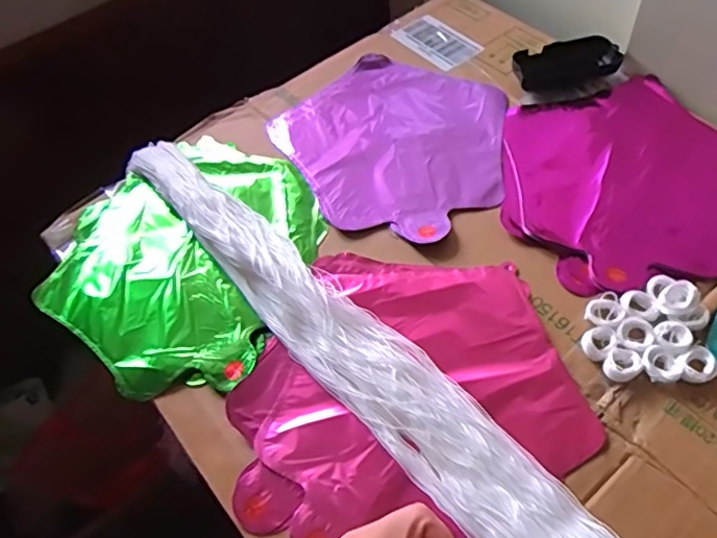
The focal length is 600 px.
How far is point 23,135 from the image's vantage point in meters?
0.95

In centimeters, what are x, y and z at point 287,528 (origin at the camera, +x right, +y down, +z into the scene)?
(-4.9, 17.9, 41.5)

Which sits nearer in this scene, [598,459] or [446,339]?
[598,459]

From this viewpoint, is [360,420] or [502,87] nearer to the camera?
[360,420]

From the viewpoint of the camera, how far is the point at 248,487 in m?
0.43

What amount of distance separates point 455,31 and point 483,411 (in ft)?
1.61

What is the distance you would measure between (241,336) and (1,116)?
67.8cm

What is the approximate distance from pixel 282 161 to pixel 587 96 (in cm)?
33.3

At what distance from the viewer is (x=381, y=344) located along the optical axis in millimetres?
467

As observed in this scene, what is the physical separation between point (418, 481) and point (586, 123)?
41.4 cm

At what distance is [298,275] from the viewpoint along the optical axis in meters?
0.50

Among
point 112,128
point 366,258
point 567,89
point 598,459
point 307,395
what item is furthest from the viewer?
point 112,128

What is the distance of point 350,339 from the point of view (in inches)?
18.35

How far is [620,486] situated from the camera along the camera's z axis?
1.347ft

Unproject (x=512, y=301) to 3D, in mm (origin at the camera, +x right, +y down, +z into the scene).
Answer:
(126, 27, 493)

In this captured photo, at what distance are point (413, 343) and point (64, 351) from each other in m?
1.14

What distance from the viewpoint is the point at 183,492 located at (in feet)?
3.03

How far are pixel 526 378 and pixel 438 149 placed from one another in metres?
0.26

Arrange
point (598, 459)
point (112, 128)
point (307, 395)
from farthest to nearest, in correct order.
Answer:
point (112, 128) > point (307, 395) > point (598, 459)

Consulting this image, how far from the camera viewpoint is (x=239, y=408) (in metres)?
0.46

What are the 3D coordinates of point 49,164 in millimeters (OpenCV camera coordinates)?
(-517, -175, 1006)

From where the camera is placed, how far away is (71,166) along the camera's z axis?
1042mm

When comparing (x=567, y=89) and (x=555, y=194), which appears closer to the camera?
(x=555, y=194)
